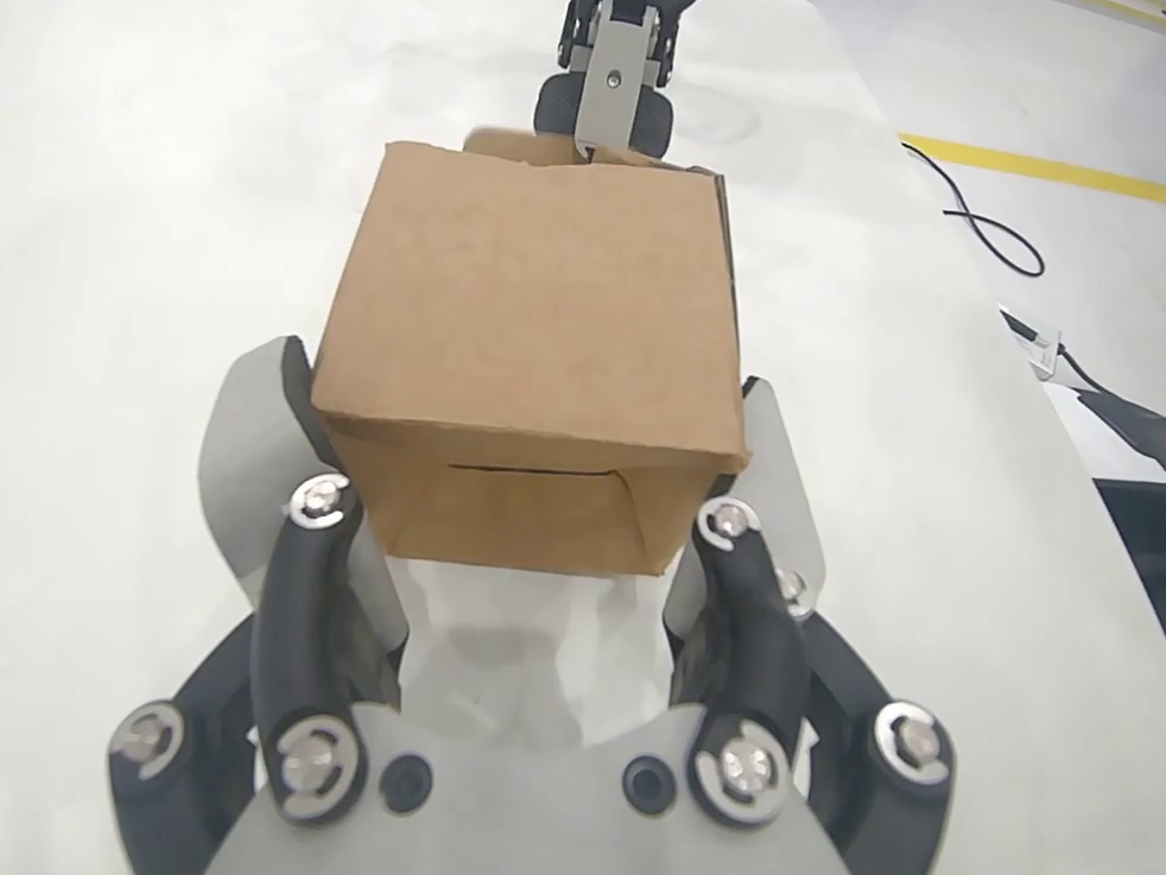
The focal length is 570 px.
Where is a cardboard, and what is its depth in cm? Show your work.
Position in the image: (525, 388)
Endpoints: (326, 332), (737, 370)
Span in pixels = √((737 − 326)² + (370 − 332)²) = 413 px
Real span ≈ 8.0 cm
Distance from the camera = focal length × real span ÷ span in pixels = 570 × 8.0 ÷ 413 = 11.0 cm
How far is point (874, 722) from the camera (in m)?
0.070
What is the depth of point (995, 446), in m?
0.222
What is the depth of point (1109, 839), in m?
0.146
